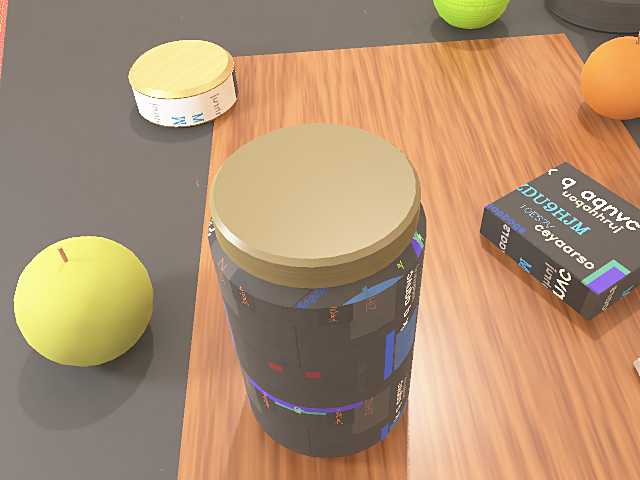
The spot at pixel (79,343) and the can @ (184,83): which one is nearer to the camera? The spot at pixel (79,343)
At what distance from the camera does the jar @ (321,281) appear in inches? 8.4 inches
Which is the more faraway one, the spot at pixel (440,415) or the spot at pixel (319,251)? The spot at pixel (440,415)
